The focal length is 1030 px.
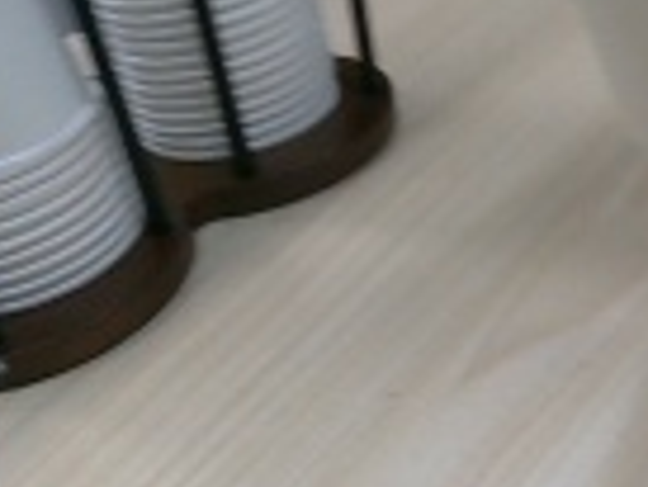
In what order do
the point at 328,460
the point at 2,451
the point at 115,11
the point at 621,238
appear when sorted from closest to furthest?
the point at 328,460 → the point at 2,451 → the point at 621,238 → the point at 115,11

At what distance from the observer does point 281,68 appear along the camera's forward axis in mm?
347

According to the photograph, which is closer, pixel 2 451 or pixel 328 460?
pixel 328 460

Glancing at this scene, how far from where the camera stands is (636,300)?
0.268 meters

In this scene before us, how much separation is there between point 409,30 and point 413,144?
106mm

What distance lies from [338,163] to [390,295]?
72mm

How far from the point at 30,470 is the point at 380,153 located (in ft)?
0.549

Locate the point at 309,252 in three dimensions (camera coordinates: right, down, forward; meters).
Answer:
(-0.004, 0.003, 0.319)

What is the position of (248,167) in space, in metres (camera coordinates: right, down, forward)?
(-0.025, -0.024, 0.340)

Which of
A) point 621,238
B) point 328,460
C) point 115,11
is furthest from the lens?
point 115,11

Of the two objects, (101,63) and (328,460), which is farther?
(101,63)

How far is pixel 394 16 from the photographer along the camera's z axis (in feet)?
1.546

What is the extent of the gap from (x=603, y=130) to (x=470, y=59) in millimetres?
86

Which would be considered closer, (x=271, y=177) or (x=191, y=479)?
(x=191, y=479)

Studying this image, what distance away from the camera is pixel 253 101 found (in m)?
0.347

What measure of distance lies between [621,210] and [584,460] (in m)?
0.103

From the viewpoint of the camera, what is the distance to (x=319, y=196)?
34.7cm

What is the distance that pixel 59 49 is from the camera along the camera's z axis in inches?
11.48

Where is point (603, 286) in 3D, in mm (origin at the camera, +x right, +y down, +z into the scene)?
(75, 12, 276)

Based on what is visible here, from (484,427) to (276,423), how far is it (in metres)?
0.052

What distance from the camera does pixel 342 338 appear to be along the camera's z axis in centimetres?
28.0

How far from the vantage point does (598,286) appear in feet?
0.907

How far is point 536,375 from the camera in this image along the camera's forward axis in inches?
9.89
